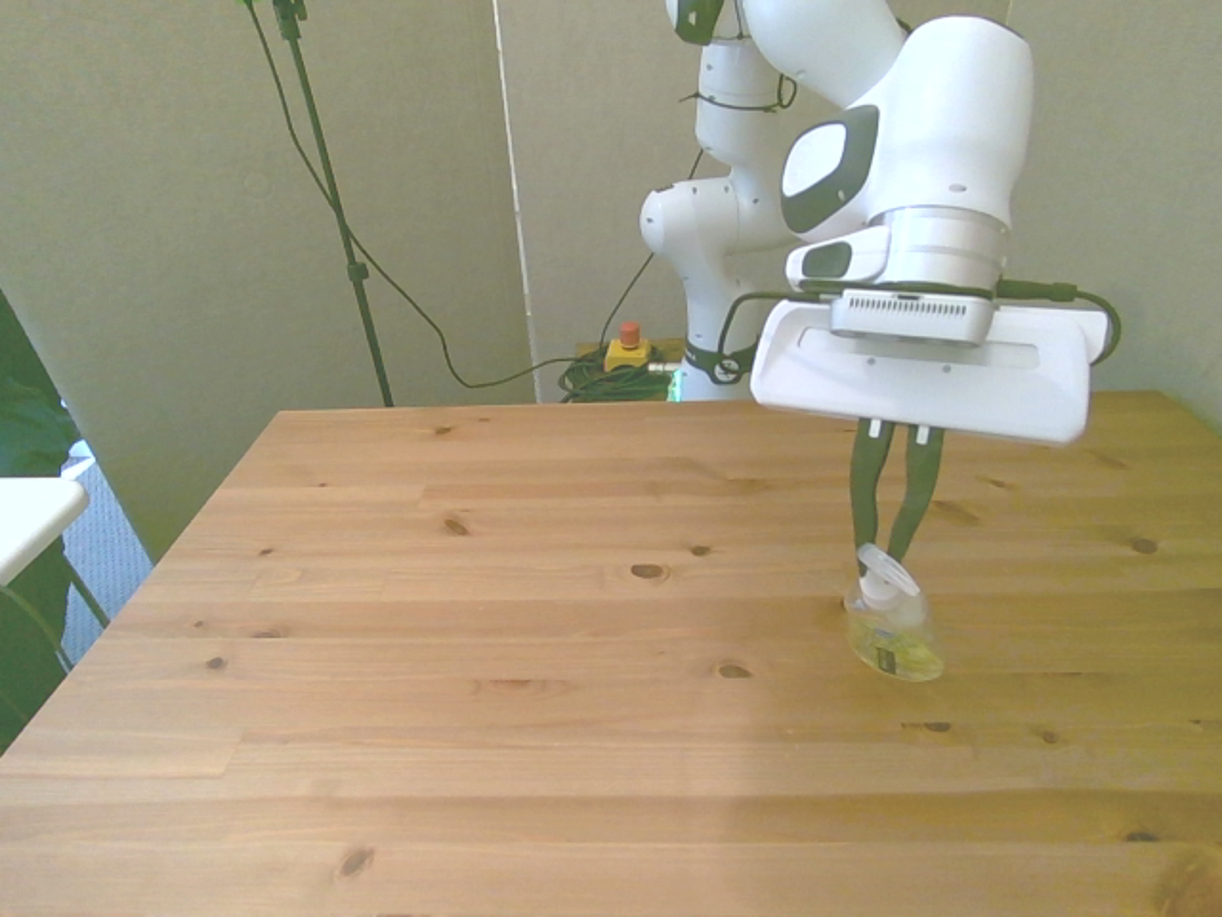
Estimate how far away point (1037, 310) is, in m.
0.434
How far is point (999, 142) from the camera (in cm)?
43.8
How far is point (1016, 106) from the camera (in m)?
0.440
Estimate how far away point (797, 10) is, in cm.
62.1
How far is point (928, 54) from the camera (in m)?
0.457
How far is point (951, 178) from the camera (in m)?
0.441
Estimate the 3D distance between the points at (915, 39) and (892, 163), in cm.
8.2
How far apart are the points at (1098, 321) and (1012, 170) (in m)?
0.103
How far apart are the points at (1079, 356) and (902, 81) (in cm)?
20.4
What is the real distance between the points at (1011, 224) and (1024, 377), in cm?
9.6
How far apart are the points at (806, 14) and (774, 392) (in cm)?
34.9
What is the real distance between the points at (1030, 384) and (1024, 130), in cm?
15.3
